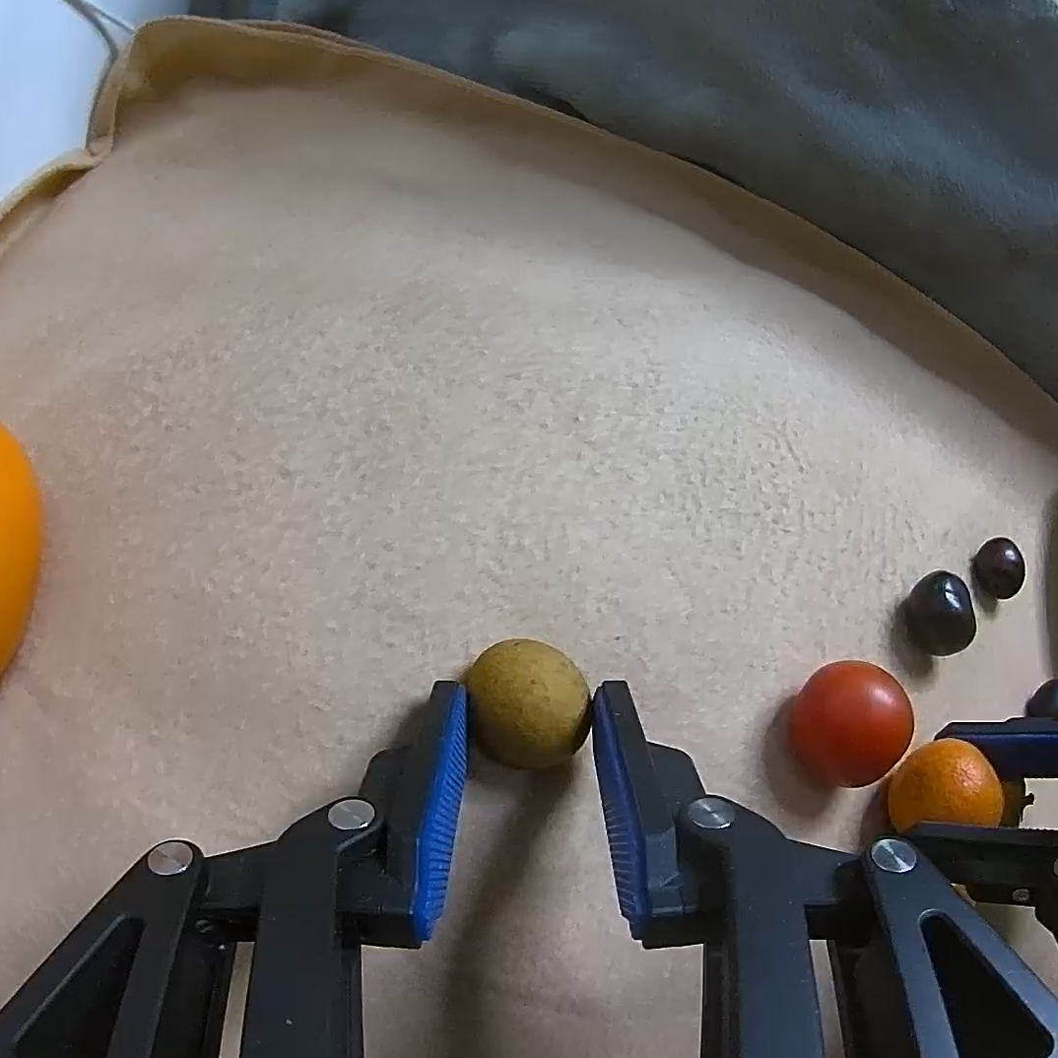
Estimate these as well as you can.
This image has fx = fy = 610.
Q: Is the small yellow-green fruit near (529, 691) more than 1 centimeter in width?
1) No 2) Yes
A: 2
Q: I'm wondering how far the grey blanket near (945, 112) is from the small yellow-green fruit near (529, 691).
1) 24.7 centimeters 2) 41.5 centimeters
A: 1
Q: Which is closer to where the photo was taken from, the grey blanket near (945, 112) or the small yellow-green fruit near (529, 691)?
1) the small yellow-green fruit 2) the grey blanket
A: 1
